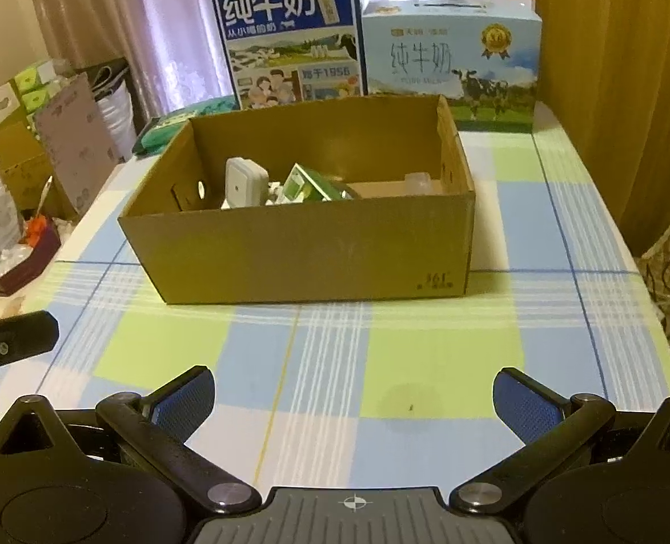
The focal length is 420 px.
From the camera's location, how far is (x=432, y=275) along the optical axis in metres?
0.401

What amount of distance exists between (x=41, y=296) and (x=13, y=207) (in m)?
0.790

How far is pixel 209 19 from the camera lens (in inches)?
54.83

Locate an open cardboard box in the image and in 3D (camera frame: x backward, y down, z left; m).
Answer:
(310,256), at (-0.393, -0.014, 0.023)

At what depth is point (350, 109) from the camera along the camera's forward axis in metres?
0.497

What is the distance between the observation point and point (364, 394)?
360 millimetres

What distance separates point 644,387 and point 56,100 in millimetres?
1547

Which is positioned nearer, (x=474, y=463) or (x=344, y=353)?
(x=474, y=463)

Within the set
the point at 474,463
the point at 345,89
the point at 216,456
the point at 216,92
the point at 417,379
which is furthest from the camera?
the point at 216,92

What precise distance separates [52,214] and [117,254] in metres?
0.868

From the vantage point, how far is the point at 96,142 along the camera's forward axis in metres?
1.327

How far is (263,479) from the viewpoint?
12.31 inches

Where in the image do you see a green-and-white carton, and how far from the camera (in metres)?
[313, 185], 0.422 metres

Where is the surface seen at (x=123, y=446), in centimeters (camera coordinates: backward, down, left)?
(-7.1, 3.4, 4.1)

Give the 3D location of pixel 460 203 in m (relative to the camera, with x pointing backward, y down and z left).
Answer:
(-0.338, -0.056, -0.103)

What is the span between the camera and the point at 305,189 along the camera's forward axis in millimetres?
431

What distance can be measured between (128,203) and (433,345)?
1.090 ft

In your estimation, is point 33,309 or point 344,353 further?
point 33,309

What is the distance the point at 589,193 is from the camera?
0.510m
